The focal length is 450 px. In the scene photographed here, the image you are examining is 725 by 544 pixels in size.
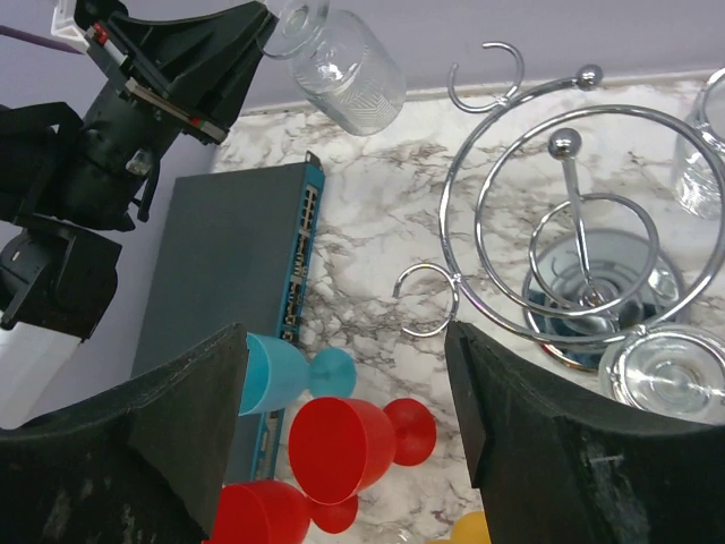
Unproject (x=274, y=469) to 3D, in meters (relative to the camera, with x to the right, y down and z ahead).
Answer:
(-0.120, 0.257, 0.583)

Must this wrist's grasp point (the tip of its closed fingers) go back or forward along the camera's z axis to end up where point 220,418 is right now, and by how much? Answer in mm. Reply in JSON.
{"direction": "back", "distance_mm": 28}

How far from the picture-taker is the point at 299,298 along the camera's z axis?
2.029 feet

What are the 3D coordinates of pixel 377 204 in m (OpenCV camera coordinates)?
(0.016, -0.095, 0.602)

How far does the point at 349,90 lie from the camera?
317 mm

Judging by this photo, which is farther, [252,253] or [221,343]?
[252,253]

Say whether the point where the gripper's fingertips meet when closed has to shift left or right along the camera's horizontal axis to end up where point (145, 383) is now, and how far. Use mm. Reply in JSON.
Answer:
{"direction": "left", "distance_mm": 41}

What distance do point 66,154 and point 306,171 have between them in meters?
0.339

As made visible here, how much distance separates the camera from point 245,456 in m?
0.565

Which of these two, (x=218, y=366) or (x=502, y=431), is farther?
(x=218, y=366)

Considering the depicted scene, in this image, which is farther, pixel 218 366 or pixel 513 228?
pixel 513 228

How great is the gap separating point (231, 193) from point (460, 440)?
481mm

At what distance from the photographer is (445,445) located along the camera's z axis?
1.596ft

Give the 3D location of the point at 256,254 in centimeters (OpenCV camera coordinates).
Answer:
(-15.5, -2.9, 63.1)

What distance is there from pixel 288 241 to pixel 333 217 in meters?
0.076

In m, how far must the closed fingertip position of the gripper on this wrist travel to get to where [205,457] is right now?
0.058

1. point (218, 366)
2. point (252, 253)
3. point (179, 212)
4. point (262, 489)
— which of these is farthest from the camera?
point (179, 212)

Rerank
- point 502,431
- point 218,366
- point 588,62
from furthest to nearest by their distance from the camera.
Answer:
1. point 588,62
2. point 218,366
3. point 502,431

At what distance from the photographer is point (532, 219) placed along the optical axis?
1.623 ft

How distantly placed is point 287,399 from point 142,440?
388 mm

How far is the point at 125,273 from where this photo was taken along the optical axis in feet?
2.372

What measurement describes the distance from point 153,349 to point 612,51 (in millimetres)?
733

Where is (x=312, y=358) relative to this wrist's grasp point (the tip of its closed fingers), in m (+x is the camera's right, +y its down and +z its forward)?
(-0.067, 0.093, 0.451)

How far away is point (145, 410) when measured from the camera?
81mm

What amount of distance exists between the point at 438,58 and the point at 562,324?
1.143 ft

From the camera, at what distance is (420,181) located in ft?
1.891

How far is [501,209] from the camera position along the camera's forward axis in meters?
0.515
